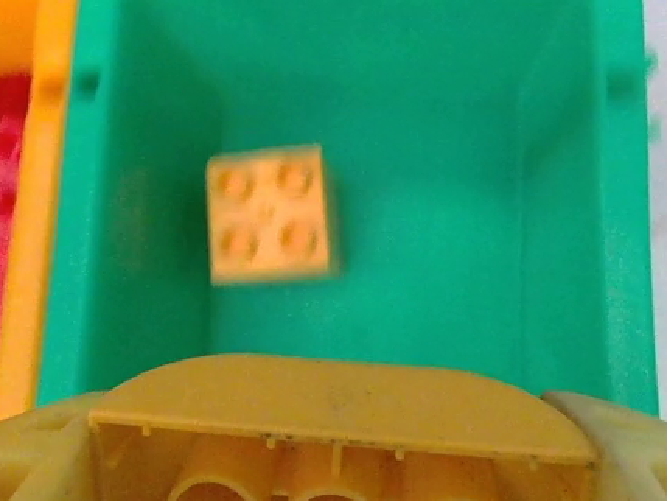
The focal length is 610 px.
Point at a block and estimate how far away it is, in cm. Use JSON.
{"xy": [271, 217], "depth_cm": 16.0}
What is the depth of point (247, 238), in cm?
15.9
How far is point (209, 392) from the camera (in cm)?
7.7
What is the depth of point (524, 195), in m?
0.186
